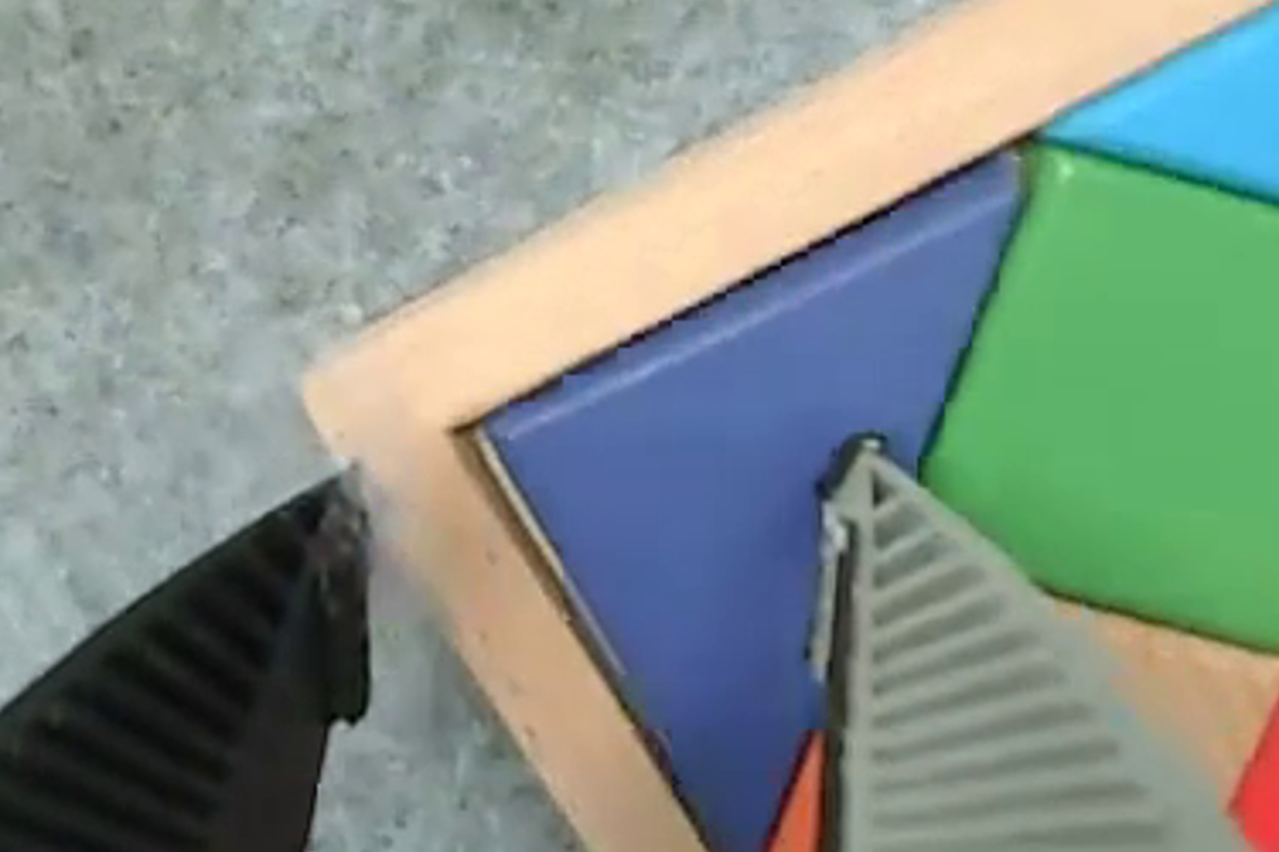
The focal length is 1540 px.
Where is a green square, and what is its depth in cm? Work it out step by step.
Location: (1192, 403)
Edges: (1122, 608), (1269, 204)
Apparent size = √((1269 - 1122)² + (608 - 204)²) = 430 px
True size ≈ 3.4 cm
Depth = focal length · true size / apparent size = 1540 · 3.4 / 430 = 12.2 cm
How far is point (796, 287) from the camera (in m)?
0.123
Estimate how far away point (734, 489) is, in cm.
12.8
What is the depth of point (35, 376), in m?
0.138
